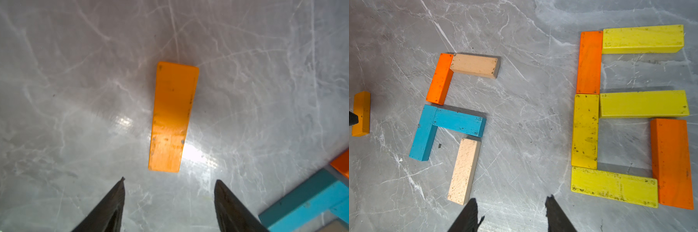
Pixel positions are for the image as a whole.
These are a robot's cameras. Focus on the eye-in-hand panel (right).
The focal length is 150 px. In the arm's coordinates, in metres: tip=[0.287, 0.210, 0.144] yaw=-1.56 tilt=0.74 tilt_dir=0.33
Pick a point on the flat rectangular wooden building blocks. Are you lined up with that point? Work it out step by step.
Flat rectangular wooden building blocks: pixel (644, 104)
Spot straight below the gripper: (538, 179)
Error right in the picture ≈ 0.133 m
Error up in the picture ≈ 0.088 m
Picture right, in the arm's axes = (cos(yaw), sin(yaw)) = (cos(-1.56), sin(-1.56)) = (0.011, -1.000)
Picture up, in the arm's axes = (-sin(yaw), cos(yaw)) = (1.000, 0.011)
Move = error right · picture right + error up · picture up = 0.133 · (0.011, -1.000) + 0.088 · (1.000, 0.011) = (0.089, -0.132) m
Goal = tip + move = (0.287, 0.210) + (0.089, -0.132) = (0.376, 0.078) m
Distance to move = √(0.089² + (-0.132)²) = 0.159 m
Lined up (within 0.02 m)? 0.159 ≥ 0.02, so no
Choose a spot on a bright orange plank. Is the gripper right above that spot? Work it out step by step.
Bright orange plank: pixel (440, 78)
Spot straight below the gripper: (538, 179)
Error right in the picture ≈ -0.168 m
Error up in the picture ≈ 0.158 m
Picture right, in the arm's axes = (cos(yaw), sin(yaw)) = (cos(-1.56), sin(-1.56)) = (0.011, -1.000)
Picture up, in the arm's axes = (-sin(yaw), cos(yaw)) = (1.000, 0.011)
Move = error right · picture right + error up · picture up = -0.168 · (0.011, -1.000) + 0.158 · (1.000, 0.011) = (0.156, 0.170) m
Goal = tip + move = (0.287, 0.210) + (0.156, 0.170) = (0.443, 0.380) m
Distance to move = √(0.156² + 0.170²) = 0.231 m
Lined up (within 0.02 m)? 0.231 ≥ 0.02, so no
